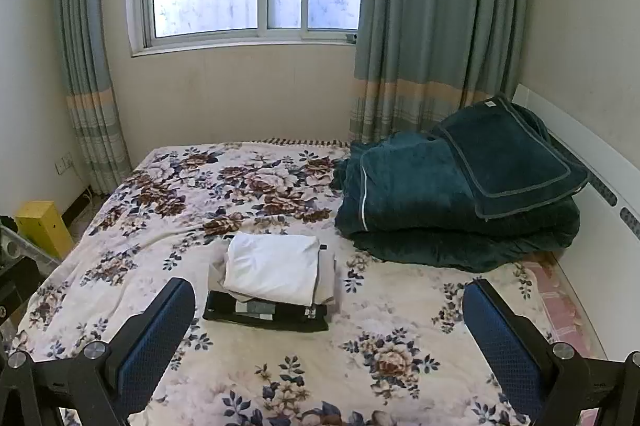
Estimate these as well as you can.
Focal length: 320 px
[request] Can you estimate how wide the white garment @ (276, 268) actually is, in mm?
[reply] 218mm.
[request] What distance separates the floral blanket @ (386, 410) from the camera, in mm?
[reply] 605mm.
